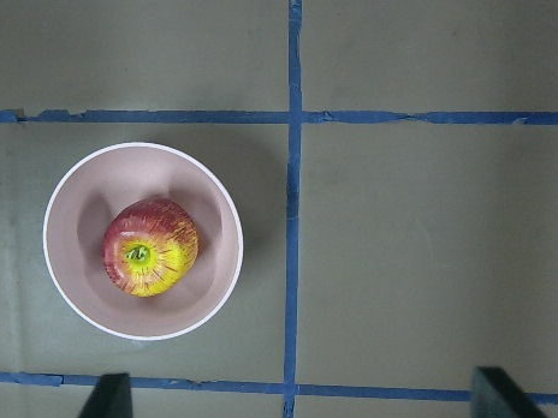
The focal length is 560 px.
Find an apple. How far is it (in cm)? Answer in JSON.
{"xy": [150, 239], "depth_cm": 40.3}
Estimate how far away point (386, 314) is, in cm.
47.4
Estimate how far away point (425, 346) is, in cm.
47.6
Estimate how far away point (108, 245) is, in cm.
40.8
